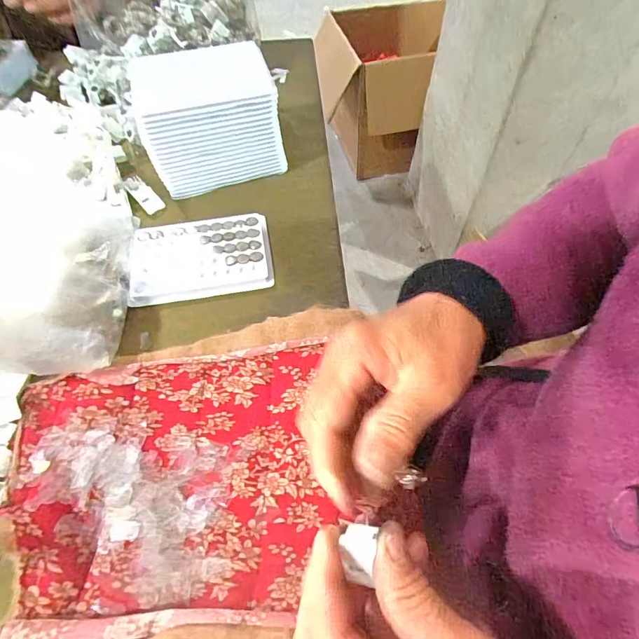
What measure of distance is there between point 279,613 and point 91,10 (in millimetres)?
666

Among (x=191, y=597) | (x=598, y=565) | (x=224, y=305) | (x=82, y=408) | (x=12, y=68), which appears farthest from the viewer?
(x=12, y=68)

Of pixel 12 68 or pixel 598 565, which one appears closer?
pixel 598 565

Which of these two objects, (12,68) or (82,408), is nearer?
(82,408)

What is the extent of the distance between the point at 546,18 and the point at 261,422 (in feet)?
3.042

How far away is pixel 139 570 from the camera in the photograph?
9.69 inches

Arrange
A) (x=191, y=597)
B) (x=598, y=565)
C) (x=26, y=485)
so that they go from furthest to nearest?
(x=26, y=485) > (x=191, y=597) > (x=598, y=565)

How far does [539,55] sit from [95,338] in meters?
0.929

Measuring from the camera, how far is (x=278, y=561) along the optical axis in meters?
0.243

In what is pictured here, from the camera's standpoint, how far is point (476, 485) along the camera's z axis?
1.119ft

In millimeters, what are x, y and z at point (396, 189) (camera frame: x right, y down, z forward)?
(326, -552, 1754)

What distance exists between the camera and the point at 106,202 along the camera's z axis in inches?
16.90

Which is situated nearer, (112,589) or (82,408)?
(112,589)

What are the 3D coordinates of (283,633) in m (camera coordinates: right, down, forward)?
(-0.019, 0.164, 0.216)

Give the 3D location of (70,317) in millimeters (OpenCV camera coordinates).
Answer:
(-192, -2, 318)

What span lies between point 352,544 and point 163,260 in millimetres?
296

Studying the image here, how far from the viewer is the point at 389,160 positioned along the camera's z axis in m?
1.645

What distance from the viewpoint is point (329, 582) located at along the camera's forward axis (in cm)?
18.5

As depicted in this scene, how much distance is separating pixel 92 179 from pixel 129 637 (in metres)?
0.417

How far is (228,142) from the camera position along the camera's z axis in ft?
1.352

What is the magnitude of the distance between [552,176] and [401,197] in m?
0.782

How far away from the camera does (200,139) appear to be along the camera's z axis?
401 millimetres

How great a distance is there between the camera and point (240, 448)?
11.29 inches
